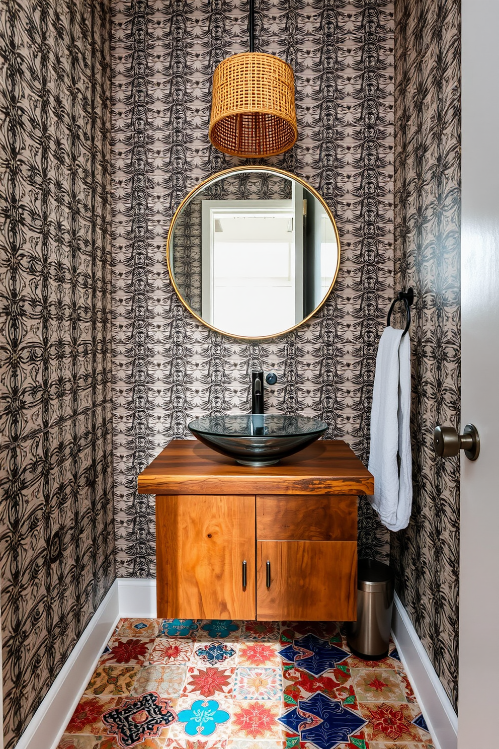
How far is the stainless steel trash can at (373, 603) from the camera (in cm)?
181.6
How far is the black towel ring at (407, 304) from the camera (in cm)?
177.5
